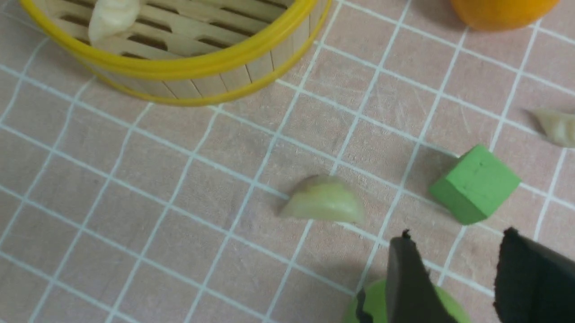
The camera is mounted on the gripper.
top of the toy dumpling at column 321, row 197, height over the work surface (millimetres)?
Its top is 26 mm up.
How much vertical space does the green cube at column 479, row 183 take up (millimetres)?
It's 38 mm tall.
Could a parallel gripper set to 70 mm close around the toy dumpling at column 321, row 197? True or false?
true
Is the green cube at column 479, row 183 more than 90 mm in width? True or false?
false
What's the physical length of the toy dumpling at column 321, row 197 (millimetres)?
Around 48 mm long.
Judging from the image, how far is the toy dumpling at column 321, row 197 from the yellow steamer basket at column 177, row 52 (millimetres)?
Best guess: 141 mm.
